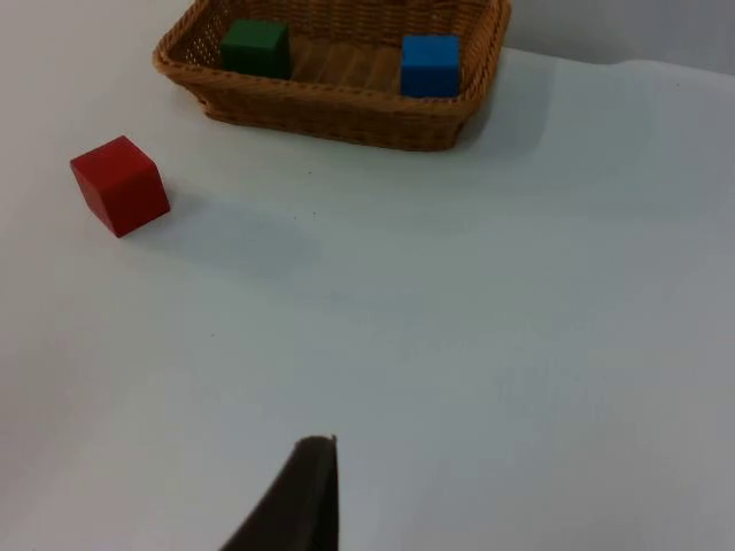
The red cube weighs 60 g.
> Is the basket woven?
Yes, it is.
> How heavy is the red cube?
The red cube weighs 60 g.
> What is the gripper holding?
The gripper doesn't appear to be holding anything.
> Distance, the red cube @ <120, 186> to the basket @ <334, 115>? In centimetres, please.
18.8 cm.
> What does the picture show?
A pale surface holds a red cube and a brown wicker basket with a green cube and a blue cube inside, with a dark gripper part at the bottom edge.
